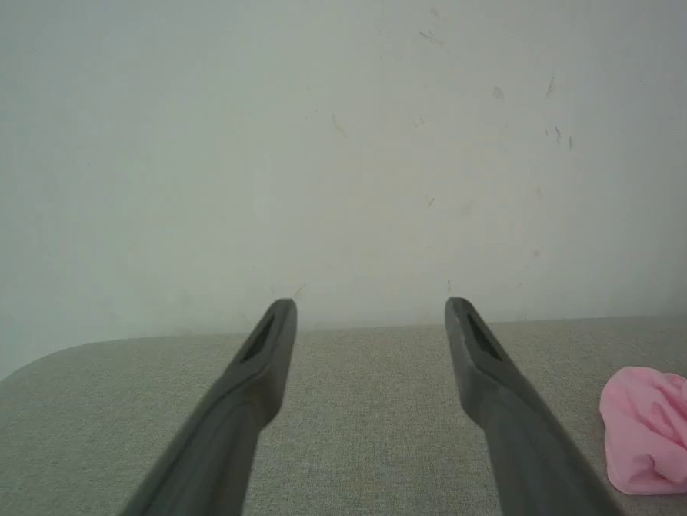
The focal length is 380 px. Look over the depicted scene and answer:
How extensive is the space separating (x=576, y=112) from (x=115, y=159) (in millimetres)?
602

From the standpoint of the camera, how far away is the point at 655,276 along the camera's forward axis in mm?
518

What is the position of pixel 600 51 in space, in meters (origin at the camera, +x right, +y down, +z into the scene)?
(0.307, -0.249, 0.415)

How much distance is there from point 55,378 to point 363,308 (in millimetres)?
374

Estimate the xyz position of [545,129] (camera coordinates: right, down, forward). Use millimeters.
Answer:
(256, -164, 456)

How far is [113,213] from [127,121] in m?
0.13

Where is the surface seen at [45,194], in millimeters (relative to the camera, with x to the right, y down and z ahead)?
(-412, -88, 559)

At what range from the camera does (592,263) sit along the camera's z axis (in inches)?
20.47

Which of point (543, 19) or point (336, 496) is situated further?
point (543, 19)

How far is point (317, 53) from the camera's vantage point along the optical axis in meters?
0.45

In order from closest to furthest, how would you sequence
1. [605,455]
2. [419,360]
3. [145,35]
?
1. [605,455]
2. [419,360]
3. [145,35]

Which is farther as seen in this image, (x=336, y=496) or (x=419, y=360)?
(x=419, y=360)

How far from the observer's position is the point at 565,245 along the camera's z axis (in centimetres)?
51.4

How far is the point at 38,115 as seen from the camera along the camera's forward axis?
51.7 centimetres

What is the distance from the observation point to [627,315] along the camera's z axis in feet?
1.79

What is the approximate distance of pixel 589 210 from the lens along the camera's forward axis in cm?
49.0

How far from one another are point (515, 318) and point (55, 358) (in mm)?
618

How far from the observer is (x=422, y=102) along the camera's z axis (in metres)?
0.46

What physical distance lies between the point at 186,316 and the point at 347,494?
45.7 cm

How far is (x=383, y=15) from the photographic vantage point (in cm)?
43.1

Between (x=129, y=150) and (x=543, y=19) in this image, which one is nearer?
(x=543, y=19)

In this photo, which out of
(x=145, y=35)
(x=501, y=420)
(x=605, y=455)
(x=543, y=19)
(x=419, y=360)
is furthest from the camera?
(x=145, y=35)

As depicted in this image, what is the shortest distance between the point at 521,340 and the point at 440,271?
18.4 cm
